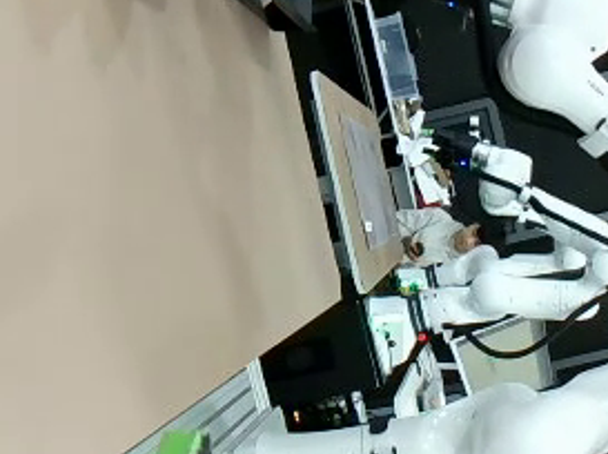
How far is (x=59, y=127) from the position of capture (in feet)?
1.579

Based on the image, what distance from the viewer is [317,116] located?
204.6cm

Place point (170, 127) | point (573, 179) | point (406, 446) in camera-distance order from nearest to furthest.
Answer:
point (170, 127) → point (406, 446) → point (573, 179)

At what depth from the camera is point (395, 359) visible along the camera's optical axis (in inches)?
86.89

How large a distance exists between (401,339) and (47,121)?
189.2 cm

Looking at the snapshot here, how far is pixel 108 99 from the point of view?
55.9 centimetres

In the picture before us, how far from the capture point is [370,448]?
1.000m

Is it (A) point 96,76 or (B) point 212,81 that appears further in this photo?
(B) point 212,81

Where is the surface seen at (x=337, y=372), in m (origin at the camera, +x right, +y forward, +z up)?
(0.083, 2.104, -0.384)

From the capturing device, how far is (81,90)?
51.8 cm

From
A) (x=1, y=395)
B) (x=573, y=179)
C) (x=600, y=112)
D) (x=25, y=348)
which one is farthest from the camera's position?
(x=573, y=179)

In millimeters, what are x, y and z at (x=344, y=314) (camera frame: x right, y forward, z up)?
(102, 2091, -229)

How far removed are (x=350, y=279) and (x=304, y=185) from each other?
3.168 ft

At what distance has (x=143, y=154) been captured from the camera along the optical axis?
1.984ft

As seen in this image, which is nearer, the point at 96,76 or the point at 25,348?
the point at 25,348

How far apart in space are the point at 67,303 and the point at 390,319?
182.4cm

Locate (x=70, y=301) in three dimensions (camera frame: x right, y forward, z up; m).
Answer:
(-0.135, 0.450, -0.042)

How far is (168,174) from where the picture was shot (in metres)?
0.645

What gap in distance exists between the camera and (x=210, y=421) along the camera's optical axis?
947mm

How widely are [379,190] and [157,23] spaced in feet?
6.729

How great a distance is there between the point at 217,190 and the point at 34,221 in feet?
1.112

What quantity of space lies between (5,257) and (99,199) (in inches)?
5.03

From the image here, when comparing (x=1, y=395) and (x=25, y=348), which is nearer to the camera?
(x=1, y=395)
